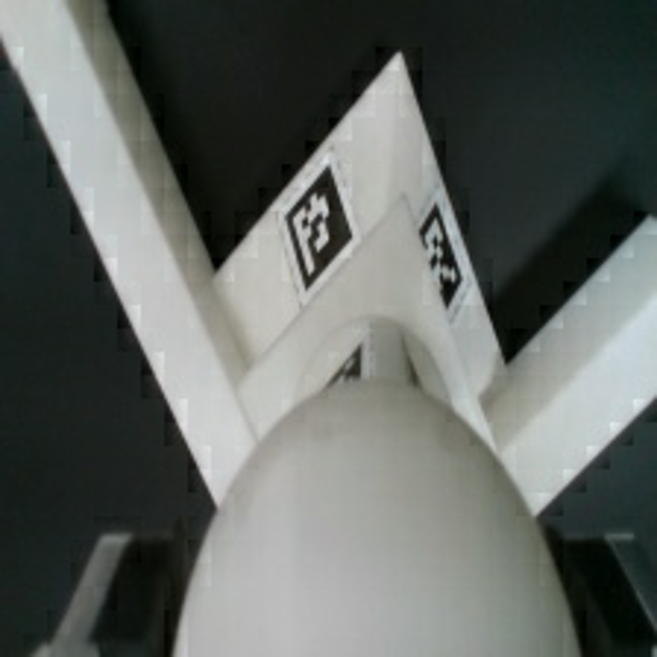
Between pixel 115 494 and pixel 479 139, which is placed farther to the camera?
pixel 115 494

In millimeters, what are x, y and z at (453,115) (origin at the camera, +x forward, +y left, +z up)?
(179, -46, 45)

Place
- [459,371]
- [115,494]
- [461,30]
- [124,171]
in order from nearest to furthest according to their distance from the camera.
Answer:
1. [459,371]
2. [124,171]
3. [461,30]
4. [115,494]

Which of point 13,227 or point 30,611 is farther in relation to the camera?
point 30,611

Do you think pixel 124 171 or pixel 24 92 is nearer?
pixel 124 171

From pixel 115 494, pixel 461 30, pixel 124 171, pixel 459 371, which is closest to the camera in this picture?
pixel 459 371

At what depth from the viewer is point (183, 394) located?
163 millimetres

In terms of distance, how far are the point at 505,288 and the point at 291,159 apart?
0.301 feet

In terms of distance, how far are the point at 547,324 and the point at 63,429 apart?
0.675 feet

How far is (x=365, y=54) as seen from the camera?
0.574ft

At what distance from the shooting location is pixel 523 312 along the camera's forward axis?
0.630 feet

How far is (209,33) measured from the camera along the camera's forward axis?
0.173 m

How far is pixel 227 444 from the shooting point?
6.58 inches

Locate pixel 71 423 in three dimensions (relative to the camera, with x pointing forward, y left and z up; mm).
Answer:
(198, 111, -24)

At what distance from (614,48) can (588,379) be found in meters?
0.073

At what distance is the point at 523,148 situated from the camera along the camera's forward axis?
0.595ft

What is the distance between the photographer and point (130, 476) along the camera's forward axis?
0.664 ft

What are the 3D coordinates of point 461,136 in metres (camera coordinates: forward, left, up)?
(0.180, -0.050, 0.041)

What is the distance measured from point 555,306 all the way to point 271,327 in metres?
0.117

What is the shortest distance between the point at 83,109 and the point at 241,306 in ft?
0.211

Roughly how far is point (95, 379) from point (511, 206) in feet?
0.576

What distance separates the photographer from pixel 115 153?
15.0cm

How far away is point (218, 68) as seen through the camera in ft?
0.575
